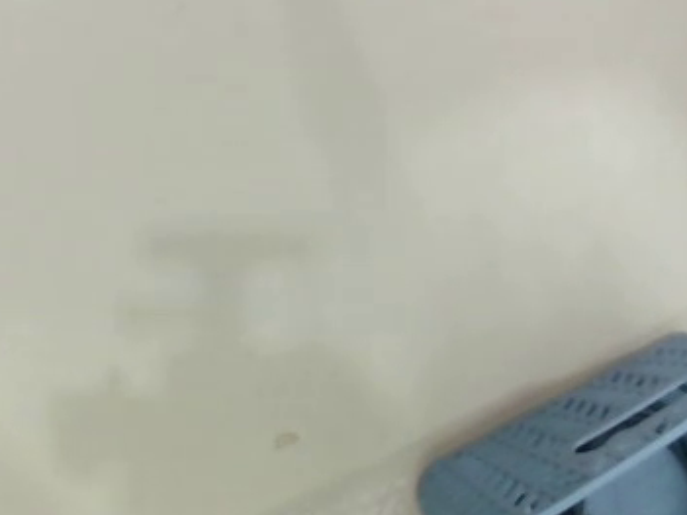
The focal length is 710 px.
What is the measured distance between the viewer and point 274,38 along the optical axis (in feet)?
1.190

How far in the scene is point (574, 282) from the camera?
0.392 m

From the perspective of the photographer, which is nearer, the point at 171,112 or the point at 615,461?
the point at 615,461

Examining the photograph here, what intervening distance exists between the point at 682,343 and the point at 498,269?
117 mm

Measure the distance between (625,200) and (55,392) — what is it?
33.5 centimetres

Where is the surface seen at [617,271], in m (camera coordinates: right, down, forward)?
(0.161, 0.005, 0.399)

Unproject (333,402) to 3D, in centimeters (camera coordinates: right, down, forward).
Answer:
(-0.4, 7.4, 36.0)

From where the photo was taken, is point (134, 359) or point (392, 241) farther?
point (392, 241)

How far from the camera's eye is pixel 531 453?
12.81 inches

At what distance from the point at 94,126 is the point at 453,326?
212 mm

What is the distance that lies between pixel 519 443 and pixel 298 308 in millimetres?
131

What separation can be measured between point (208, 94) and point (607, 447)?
0.833 ft

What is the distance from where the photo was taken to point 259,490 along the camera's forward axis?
350 millimetres

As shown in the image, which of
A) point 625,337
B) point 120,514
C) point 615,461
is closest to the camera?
point 615,461

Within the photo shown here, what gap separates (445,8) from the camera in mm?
383

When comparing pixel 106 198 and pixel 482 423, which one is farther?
pixel 482 423

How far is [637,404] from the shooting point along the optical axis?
31.8cm

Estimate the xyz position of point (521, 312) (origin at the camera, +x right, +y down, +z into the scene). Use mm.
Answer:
(98, 28, 384)

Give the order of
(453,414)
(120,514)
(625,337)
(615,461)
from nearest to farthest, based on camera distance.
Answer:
(615,461) < (120,514) < (453,414) < (625,337)

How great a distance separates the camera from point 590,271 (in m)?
0.395

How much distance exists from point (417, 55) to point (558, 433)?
0.686ft

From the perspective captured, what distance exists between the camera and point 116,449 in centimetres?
33.6

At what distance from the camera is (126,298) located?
34.1 centimetres
